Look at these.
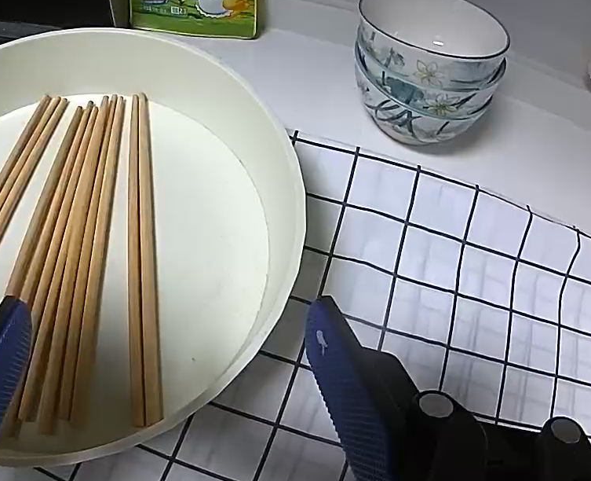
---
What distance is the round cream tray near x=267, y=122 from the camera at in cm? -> roughly 27.3 cm
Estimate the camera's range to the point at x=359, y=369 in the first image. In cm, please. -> roughly 9.8 cm
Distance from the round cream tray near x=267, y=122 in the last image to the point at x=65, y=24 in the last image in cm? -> roughly 27.4 cm
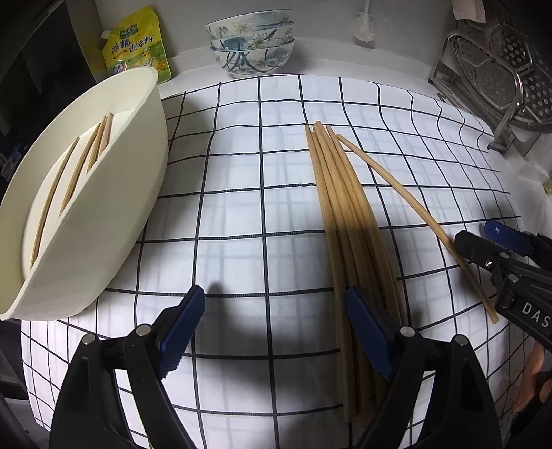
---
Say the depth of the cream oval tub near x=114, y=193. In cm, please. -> roughly 9.0 cm
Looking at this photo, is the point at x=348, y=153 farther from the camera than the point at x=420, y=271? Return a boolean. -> true
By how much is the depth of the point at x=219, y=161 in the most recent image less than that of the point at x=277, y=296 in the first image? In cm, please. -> 5.2 cm
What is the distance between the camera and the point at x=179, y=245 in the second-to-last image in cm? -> roughly 28.3 cm
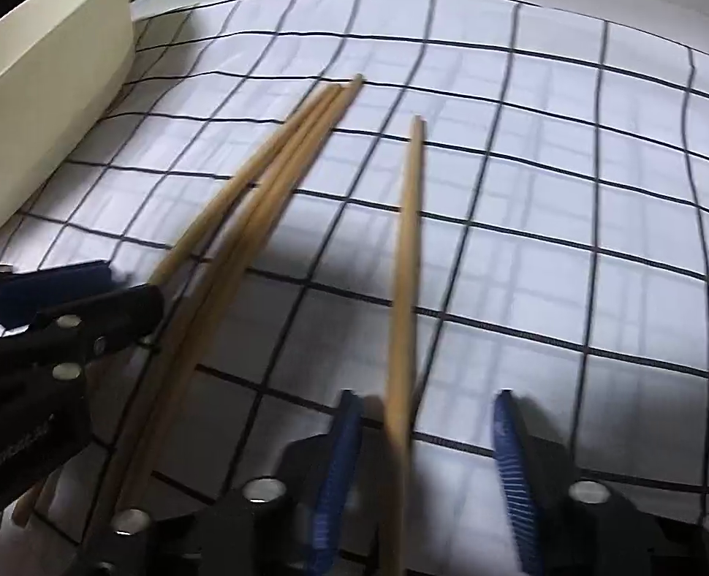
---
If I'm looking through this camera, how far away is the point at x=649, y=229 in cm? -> roughly 14.4 cm
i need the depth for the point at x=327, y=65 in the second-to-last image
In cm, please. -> roughly 27.2 cm
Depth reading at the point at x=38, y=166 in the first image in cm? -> roughly 29.6 cm
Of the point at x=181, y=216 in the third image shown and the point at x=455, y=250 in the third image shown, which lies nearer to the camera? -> the point at x=455, y=250 in the third image shown
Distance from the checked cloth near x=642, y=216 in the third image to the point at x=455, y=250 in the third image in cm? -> roughly 7.8 cm
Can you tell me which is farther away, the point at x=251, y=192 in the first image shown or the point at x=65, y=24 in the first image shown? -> the point at x=65, y=24 in the first image shown
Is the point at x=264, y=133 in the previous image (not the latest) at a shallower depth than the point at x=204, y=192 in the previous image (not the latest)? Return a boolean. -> false
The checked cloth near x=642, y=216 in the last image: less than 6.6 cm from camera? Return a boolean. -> false
